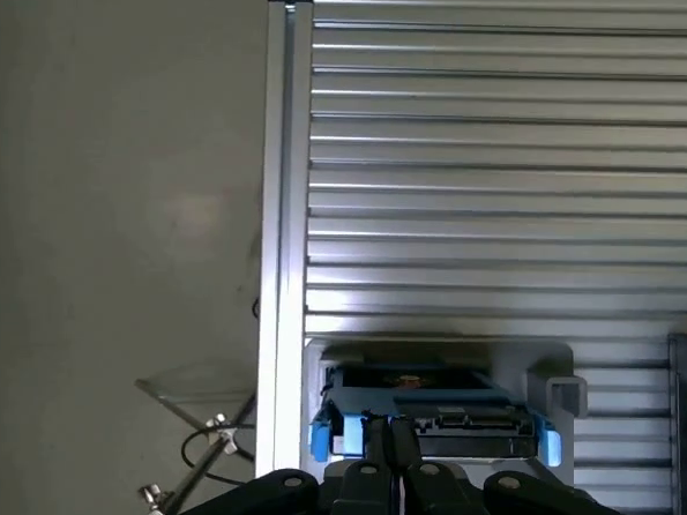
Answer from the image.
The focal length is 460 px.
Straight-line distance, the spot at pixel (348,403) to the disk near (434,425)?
around 45 millimetres
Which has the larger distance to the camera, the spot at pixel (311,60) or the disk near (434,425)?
the spot at pixel (311,60)
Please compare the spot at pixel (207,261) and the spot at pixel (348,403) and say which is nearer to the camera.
the spot at pixel (348,403)
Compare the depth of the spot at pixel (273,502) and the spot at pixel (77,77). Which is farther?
the spot at pixel (77,77)
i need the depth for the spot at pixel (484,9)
around 387 millimetres
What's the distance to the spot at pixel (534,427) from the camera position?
around 213 millimetres
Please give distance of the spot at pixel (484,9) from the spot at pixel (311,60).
around 155 millimetres
